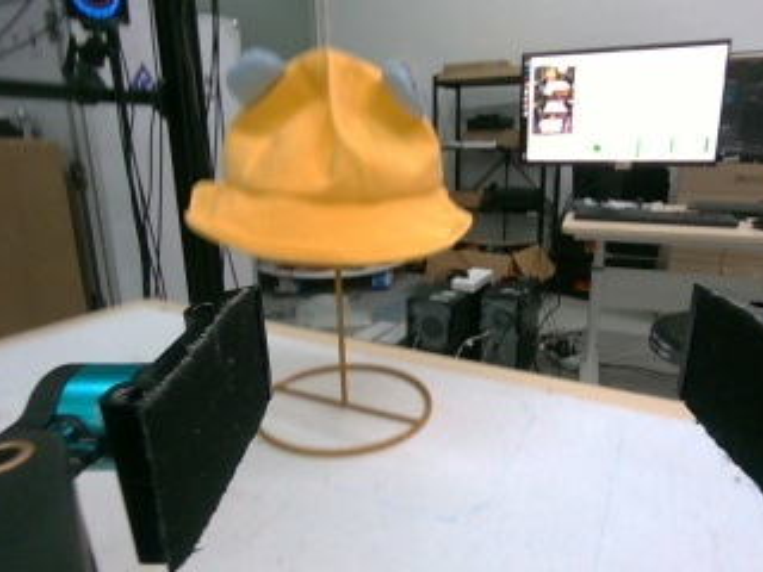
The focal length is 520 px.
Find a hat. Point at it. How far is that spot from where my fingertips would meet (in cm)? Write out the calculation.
Where the fingertips would meet: pixel (460, 315), depth ≈ 11.2 cm
Hat: pixel (330, 196), depth ≈ 33.8 cm
Forward = object depth − fingertip depth = 33.8 − 11.2 = 22.6 cm
Right of the fingertips ≈ -6.7 cm
Down from the fingertips ≈ -6.4 cm
Distance = √(forward² + right² + down²) = √(22.6² + (-6.7)² + (-6.4)²) = 24.4 cm
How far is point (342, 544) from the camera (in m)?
0.306
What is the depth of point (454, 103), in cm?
336.8
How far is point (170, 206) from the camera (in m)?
1.580
